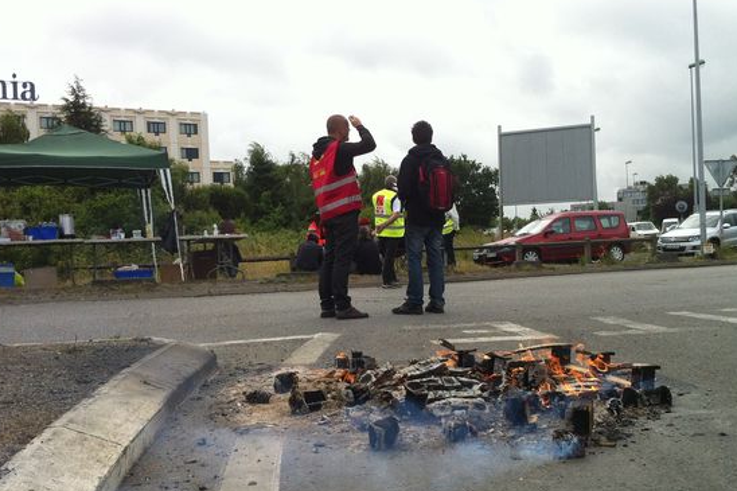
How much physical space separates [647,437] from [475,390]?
912mm

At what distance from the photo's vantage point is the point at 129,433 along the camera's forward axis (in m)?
3.31

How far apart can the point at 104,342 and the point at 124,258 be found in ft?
44.5

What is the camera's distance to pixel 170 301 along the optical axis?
11.0 meters

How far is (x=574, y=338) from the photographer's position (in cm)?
612

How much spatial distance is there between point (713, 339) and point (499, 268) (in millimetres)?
11246

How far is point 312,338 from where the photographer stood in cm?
654

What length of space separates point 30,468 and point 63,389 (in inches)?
56.7

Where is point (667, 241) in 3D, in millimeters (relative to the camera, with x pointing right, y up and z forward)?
(10103, 136, 25151)

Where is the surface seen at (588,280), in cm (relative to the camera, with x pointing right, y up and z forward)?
(388, -62, 1318)

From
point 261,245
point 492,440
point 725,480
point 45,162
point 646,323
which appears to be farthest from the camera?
point 261,245

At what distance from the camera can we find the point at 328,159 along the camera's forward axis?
764 centimetres

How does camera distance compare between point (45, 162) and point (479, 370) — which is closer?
point (479, 370)

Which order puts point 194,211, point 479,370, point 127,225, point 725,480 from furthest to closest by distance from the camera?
1. point 194,211
2. point 127,225
3. point 479,370
4. point 725,480

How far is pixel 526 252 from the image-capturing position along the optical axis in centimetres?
2036

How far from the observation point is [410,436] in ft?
11.5

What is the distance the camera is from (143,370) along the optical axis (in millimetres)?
4477

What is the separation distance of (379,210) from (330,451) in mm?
9331

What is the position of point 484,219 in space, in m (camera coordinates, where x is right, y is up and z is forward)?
(11.95, 2.62, 76.82)

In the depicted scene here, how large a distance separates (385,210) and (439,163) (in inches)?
169

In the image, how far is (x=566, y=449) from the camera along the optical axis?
3177 millimetres

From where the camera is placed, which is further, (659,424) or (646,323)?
(646,323)

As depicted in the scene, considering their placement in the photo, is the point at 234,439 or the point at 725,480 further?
the point at 234,439
